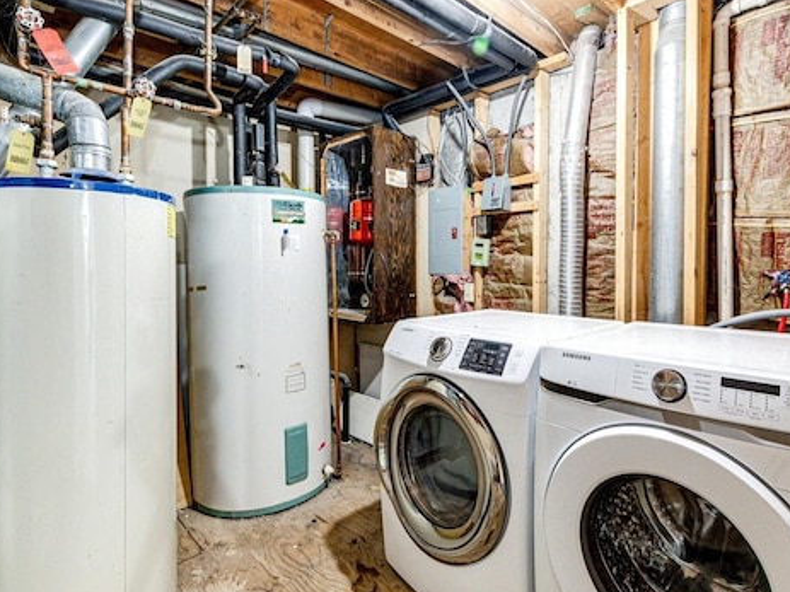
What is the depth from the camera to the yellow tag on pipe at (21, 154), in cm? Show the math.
Opposite edges: (21, 128), (18, 174)
Real size across the view ≈ 13.3 cm
Apparent size = sqrt((21 - 18)^2 + (174 - 128)^2) = 46 px
Focal length ≈ 460 px
Distance = focal length * real size / apparent size = 460 * 13.3 / 46 = 133.0 cm
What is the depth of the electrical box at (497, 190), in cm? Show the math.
Opposite edges: (495, 175), (495, 211)
Real size across the view ≈ 19.9 cm
Apparent size = 211 - 175 = 36 px
Distance = focal length * real size / apparent size = 460 * 19.9 / 36 = 254.3 cm
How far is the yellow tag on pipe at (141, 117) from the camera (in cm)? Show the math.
Opposite edges: (142, 97), (135, 137)
Real size across the view ≈ 14.1 cm
Apparent size = sqrt((142 - 135)^2 + (137 - 97)^2) = 41 px
Distance = focal length * real size / apparent size = 460 * 14.1 / 41 = 158.2 cm
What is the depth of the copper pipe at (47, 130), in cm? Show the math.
Opposite edges: (47, 72), (47, 176)
Real size across the view ≈ 30.8 cm
Apparent size = 176 - 72 = 104 px
Distance = focal length * real size / apparent size = 460 * 30.8 / 104 = 136.2 cm
